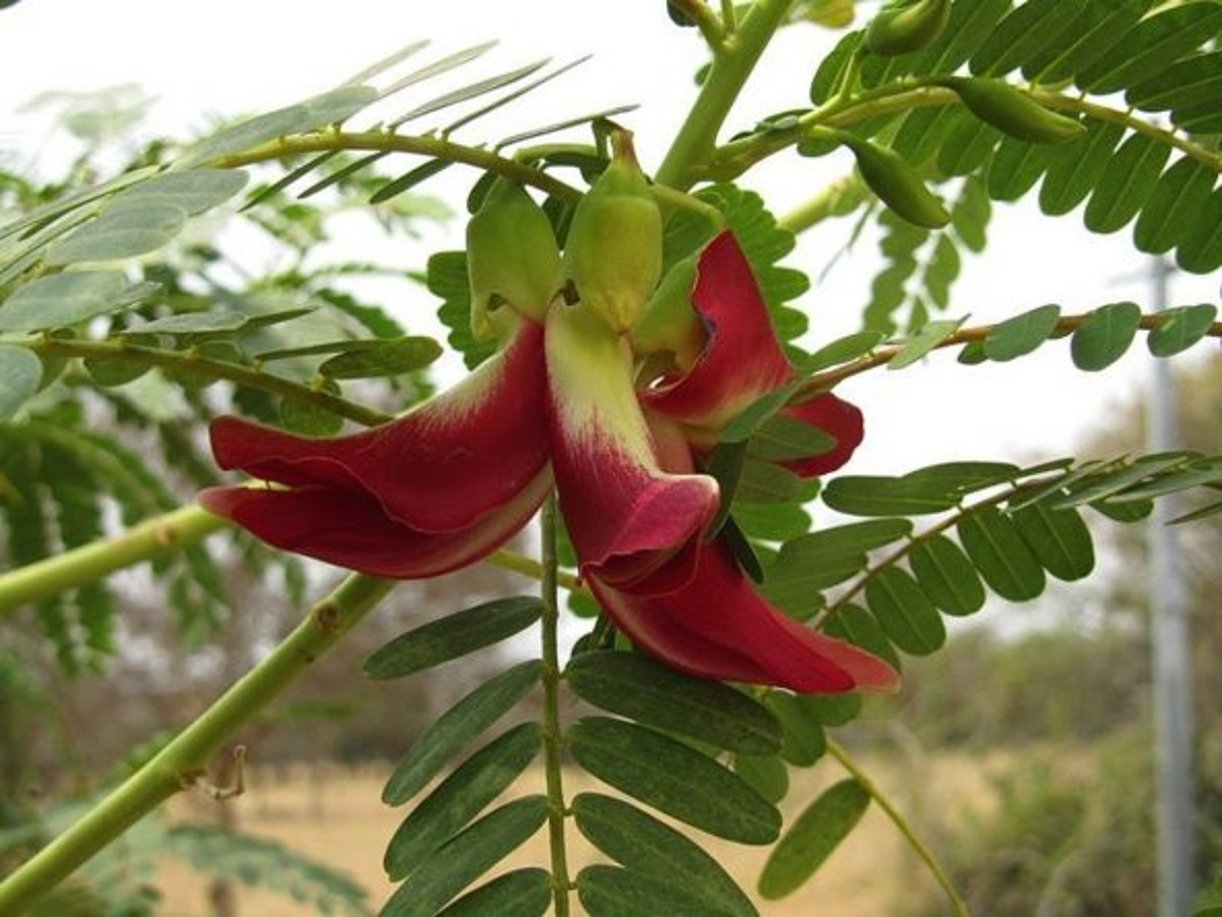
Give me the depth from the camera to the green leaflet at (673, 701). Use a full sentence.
In camera coordinates, the green leaflet at (673, 701) has a depth of 36.5 cm.
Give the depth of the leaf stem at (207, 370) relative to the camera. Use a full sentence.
Judging by eye, the leaf stem at (207, 370) is 37.7 cm from the camera.
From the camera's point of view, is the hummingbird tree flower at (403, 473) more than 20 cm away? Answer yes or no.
yes
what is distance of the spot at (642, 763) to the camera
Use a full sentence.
The depth at the spot at (642, 763) is 36.6 cm.
